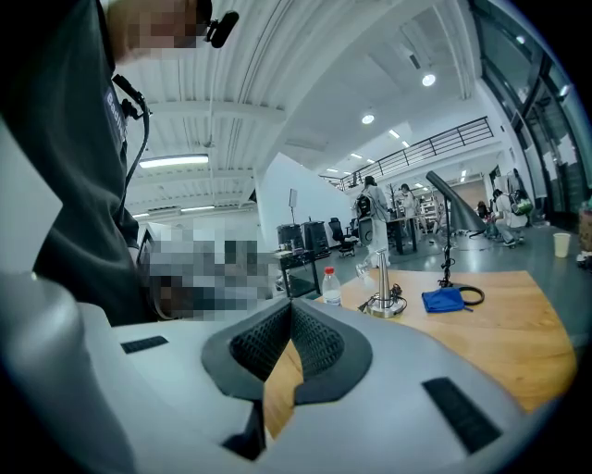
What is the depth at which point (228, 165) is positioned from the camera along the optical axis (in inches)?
112.15

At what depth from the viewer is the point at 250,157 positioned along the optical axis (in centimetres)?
275.9

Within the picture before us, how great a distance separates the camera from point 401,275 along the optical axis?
2.305ft

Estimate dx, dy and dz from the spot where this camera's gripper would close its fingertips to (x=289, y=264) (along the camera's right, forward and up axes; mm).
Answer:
(-77, 1585, -315)

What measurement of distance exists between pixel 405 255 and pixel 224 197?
518.7 centimetres

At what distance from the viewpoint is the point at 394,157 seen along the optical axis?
4.218 meters

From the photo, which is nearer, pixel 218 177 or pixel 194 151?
pixel 194 151

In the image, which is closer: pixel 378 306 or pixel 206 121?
pixel 378 306

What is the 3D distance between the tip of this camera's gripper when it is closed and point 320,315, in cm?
3.4

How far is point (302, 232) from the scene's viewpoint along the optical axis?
3.863 m

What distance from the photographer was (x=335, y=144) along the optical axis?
4050 mm

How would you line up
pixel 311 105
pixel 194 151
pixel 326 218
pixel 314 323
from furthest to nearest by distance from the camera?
pixel 326 218, pixel 194 151, pixel 311 105, pixel 314 323

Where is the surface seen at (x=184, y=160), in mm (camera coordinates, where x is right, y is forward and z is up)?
(-1837, 1763, 1208)

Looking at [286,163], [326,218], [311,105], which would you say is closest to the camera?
[311,105]

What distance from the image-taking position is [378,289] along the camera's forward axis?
1.909ft

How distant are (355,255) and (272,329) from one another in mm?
3684

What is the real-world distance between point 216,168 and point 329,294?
11.607ft

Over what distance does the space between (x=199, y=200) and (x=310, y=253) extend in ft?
14.035

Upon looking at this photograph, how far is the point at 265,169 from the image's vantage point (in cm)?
303.1

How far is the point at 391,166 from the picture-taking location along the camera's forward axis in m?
4.417

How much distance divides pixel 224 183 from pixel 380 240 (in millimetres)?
4120

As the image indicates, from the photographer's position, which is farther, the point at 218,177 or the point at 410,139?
the point at 410,139

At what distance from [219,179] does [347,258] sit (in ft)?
12.930

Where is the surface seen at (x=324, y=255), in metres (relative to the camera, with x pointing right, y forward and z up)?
(0.783, 3.920, -0.617)

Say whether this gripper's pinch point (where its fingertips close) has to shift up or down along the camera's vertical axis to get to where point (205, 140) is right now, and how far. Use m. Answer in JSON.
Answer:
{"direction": "up", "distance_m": 1.633}

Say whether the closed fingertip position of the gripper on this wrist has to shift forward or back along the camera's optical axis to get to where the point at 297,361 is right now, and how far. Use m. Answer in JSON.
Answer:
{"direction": "forward", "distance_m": 0.224}

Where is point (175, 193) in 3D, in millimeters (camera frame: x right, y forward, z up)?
(-3771, 3441, 1256)
